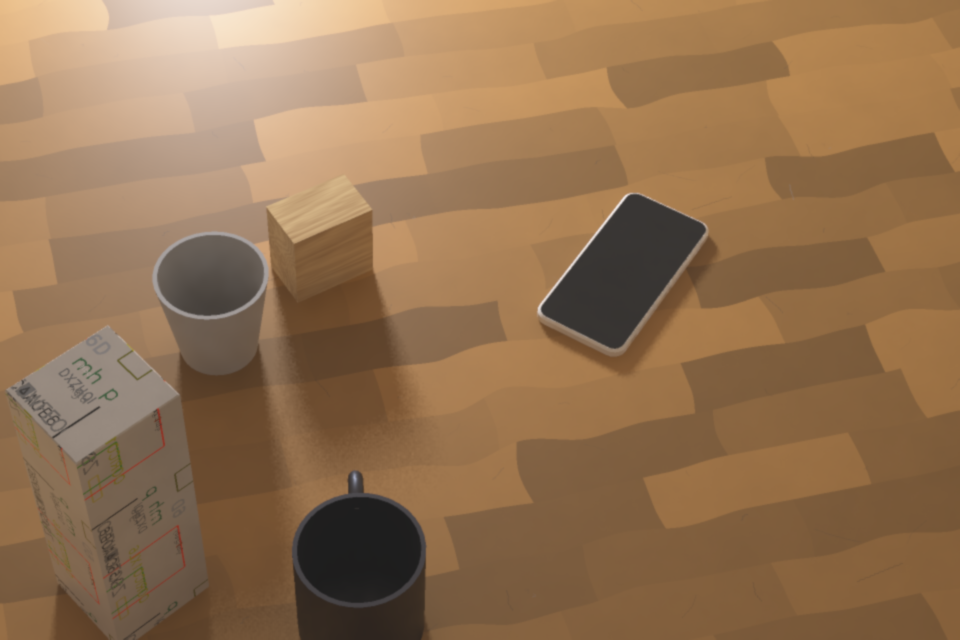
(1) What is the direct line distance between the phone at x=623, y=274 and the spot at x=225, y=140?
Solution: 0.34 m
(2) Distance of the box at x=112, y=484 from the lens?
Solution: 1.04 m
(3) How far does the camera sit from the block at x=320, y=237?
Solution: 1.31 m
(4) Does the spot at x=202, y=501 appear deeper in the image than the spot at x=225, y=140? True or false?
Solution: false
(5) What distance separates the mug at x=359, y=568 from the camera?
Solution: 1.21 m
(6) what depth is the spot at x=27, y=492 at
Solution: 1.24 m
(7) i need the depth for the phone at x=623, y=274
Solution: 1.37 m
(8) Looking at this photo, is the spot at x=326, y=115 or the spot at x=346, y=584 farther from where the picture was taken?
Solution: the spot at x=326, y=115
